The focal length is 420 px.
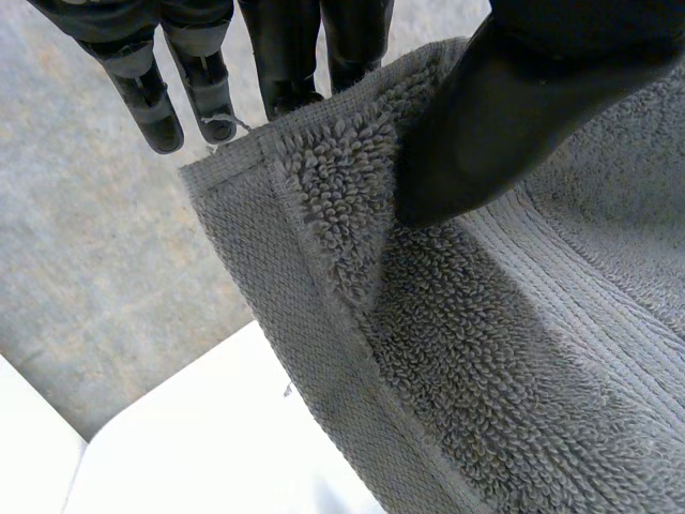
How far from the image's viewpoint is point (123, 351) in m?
0.606

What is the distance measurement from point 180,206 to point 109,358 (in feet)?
0.792

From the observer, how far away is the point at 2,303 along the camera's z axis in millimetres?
543

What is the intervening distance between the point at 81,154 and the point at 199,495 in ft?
1.476

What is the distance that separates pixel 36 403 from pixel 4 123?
1.174 ft

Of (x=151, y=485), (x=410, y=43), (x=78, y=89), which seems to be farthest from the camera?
(x=410, y=43)

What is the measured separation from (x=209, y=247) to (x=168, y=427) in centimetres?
25.7

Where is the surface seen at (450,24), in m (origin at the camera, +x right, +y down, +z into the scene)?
(0.185, -0.410, 0.723)

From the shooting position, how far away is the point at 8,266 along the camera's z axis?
0.539 metres

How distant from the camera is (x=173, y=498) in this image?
37.5cm

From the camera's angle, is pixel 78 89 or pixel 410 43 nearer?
pixel 78 89

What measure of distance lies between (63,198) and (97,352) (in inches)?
8.60

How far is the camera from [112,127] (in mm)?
559

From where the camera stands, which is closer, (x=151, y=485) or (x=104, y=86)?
(x=151, y=485)

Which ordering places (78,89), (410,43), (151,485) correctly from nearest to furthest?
(151,485) → (78,89) → (410,43)

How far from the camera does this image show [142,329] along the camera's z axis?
61.1 cm

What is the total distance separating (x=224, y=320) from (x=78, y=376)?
0.211 metres

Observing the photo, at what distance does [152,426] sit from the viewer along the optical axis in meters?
0.520

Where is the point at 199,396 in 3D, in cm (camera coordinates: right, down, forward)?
(-18.2, 17.2, 52.8)

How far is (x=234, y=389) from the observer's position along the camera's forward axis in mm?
500

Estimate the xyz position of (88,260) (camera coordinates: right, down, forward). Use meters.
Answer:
(-0.350, 0.000, 0.572)

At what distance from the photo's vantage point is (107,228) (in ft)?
1.885

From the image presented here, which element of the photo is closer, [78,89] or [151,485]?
[151,485]
